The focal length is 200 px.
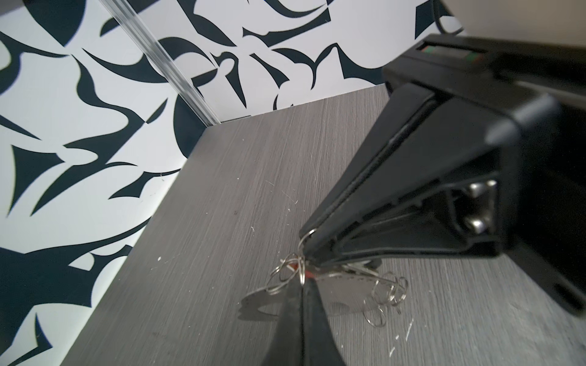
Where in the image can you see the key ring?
(302,270)

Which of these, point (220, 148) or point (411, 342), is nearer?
point (411, 342)

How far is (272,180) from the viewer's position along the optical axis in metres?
0.42

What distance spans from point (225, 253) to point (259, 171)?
0.567ft

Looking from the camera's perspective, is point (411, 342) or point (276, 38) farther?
point (276, 38)

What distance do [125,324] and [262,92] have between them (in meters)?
0.59

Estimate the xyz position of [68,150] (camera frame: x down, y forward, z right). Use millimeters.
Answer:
(-49, 410, -462)

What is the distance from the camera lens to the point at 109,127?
47.4 centimetres

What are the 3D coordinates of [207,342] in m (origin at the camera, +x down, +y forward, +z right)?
(0.212, 0.277, -0.124)

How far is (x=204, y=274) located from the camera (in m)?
0.34

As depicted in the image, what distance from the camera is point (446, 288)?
21.9 cm

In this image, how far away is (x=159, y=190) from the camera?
562 mm

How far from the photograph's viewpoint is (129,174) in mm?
501

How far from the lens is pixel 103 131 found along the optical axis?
465 millimetres

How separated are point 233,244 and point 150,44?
1.879ft

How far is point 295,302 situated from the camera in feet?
0.26

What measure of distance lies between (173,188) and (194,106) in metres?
0.29

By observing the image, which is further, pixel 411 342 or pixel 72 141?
pixel 72 141
